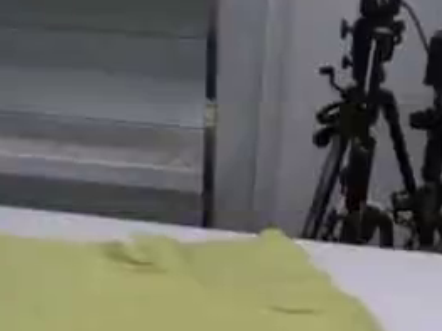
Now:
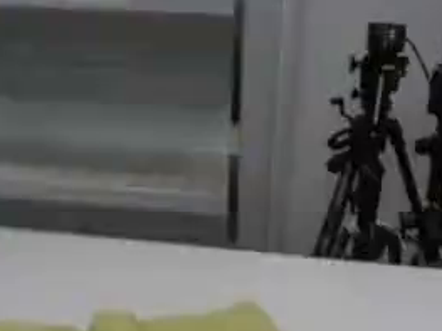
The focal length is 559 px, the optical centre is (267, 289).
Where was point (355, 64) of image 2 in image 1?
[346, 30]
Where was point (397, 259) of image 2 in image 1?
[389, 243]
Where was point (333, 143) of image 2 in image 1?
[322, 117]
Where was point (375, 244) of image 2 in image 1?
[365, 226]
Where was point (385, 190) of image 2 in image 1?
[377, 168]
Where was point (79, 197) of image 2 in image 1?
[46, 170]
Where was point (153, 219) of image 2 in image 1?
[132, 196]
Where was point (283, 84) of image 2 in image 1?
[272, 54]
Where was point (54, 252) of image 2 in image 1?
out of view
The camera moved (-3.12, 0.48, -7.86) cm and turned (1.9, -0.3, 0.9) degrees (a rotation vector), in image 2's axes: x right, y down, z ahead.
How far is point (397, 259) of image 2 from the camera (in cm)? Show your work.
Match in image 1: (389, 243)
Lens distortion: small
Without the rotation = (389, 243) rotated by (-1.9, 0.3, -0.9) degrees = (391, 260)
Disparity in x = 391 - 397 = -6 px, too small to triangulate
Estimated depth ~ 120.0 cm
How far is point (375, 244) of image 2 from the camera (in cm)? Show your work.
Match in image 1: (365, 226)
Lens distortion: small
Without the rotation = (365, 226) rotated by (-1.9, 0.3, -0.9) degrees = (367, 243)
Disparity in x = 367 - 375 = -8 px, too small to triangulate
Estimated depth ~ 111.7 cm
